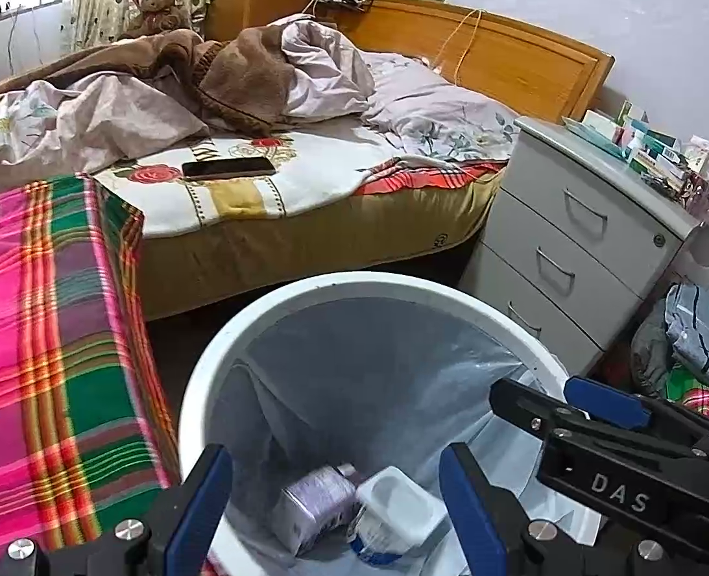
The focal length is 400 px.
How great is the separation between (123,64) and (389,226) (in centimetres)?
63.8

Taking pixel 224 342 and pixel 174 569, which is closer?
pixel 174 569

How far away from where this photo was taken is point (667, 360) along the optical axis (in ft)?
1.256

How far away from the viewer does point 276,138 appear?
0.814 meters

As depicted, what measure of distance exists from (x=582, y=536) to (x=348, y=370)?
201 mm

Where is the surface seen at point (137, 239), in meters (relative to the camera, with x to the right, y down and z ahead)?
(-0.245, -0.063, 0.410)

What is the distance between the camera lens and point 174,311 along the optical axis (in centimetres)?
57.8

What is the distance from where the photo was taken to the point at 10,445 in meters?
0.134

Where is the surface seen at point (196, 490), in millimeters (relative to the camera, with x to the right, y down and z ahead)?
(-37, 47, 80)

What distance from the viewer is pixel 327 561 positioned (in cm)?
23.8

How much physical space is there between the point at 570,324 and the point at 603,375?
134 millimetres

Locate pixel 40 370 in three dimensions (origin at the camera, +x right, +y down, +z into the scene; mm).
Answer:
(-179, 40, 174)

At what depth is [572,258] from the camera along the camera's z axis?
69.1 cm

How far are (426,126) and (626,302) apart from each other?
0.569 m

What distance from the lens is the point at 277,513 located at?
0.248 meters

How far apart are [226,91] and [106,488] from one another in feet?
2.687

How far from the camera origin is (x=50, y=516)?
0.386 feet

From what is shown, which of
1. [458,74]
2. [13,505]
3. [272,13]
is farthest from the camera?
[272,13]

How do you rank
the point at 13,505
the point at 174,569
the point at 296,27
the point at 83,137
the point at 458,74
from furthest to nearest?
the point at 458,74, the point at 296,27, the point at 83,137, the point at 13,505, the point at 174,569

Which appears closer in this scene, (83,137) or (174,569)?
(174,569)

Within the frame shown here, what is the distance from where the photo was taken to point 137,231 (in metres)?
0.409

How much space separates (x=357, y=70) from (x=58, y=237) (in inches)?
36.26

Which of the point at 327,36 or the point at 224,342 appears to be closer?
the point at 224,342
